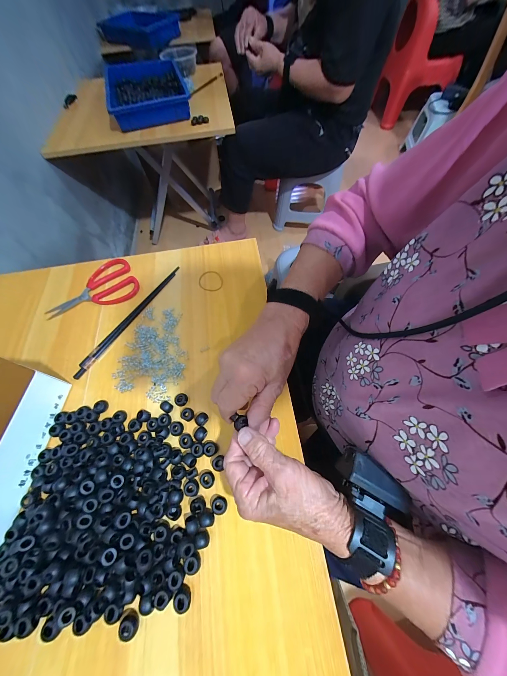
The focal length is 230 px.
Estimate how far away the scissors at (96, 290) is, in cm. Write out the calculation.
Edges: (46, 316), (131, 271)
Physical span parallel to the image plane ≈ 17.7 cm
Span in the image = √((131 - 46)² + (316 - 271)²) = 96 px
Depth = focal length · physical span / span in the image = 230 · 17.7 / 96 = 42.4 cm
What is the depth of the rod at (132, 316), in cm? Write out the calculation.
Edges: (176, 272), (73, 376)
Physical span parallel to the image plane ≈ 25.6 cm
Span in the image = √((176 - 73)² + (376 - 272)²) = 146 px
Depth = focal length · physical span / span in the image = 230 · 25.6 / 146 = 40.3 cm
